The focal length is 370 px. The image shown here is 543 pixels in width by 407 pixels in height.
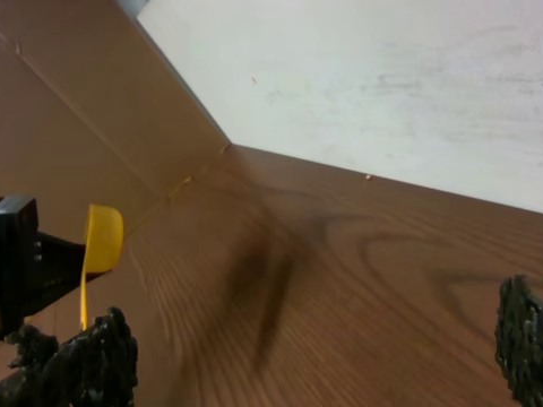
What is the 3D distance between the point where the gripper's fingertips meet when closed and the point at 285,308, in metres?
0.34

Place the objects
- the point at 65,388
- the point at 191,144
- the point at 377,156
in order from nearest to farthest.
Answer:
the point at 65,388 < the point at 377,156 < the point at 191,144

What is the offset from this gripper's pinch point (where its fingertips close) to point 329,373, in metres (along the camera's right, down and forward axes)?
(0.046, 0.120, 0.235)

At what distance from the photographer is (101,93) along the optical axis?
814 millimetres

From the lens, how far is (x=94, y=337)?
0.276 feet

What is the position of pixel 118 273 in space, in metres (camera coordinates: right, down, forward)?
(-0.305, 0.139, 0.761)

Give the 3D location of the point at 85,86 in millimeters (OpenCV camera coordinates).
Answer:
(-388, -246, 796)

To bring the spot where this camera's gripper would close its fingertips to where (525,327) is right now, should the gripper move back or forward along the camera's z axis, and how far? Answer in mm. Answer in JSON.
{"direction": "back", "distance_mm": 17}

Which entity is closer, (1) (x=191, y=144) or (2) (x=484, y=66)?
(2) (x=484, y=66)

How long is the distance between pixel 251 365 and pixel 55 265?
212 millimetres

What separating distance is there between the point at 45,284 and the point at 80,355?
30.1 cm

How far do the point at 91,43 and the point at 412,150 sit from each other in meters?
0.71

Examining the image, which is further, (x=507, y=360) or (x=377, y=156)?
(x=377, y=156)

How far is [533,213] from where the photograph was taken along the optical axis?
32.1cm

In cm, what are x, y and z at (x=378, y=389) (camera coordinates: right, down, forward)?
(8.7, 15.2, 29.3)

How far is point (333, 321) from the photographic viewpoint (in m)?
0.37

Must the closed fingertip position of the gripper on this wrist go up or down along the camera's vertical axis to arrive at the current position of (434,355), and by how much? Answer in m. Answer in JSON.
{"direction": "down", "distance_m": 0.088}

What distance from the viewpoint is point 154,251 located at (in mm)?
737

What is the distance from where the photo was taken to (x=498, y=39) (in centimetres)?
24.0

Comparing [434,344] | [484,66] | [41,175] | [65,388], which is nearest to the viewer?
[65,388]

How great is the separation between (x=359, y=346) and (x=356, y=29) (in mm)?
297

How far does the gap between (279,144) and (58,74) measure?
0.47m

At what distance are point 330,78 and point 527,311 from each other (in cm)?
39.1

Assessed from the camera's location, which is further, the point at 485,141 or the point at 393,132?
the point at 393,132

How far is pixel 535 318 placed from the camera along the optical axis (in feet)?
0.24

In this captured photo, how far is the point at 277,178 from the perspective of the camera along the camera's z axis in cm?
67.2

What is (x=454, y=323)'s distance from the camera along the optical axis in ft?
0.97
